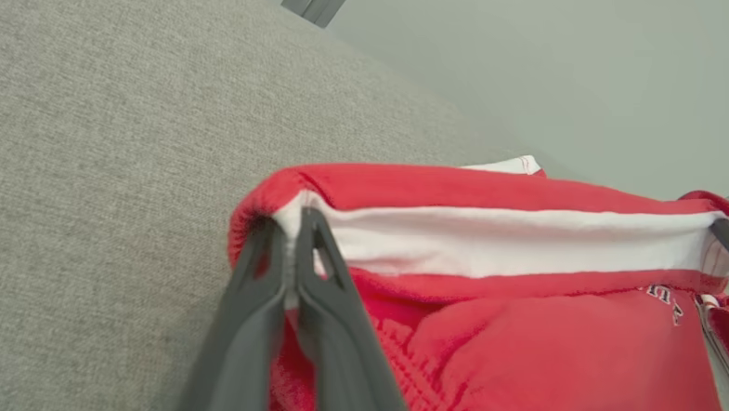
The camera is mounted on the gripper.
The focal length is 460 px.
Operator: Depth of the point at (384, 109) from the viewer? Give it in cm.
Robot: 30.3 centimeters
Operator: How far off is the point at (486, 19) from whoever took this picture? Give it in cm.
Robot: 68.4 centimeters
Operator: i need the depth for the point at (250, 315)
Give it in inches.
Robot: 2.8 inches
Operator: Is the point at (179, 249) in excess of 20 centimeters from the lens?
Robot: No
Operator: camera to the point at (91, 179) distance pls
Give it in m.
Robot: 0.136 meters
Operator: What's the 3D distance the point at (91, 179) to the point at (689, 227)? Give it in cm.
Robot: 30.8 centimeters
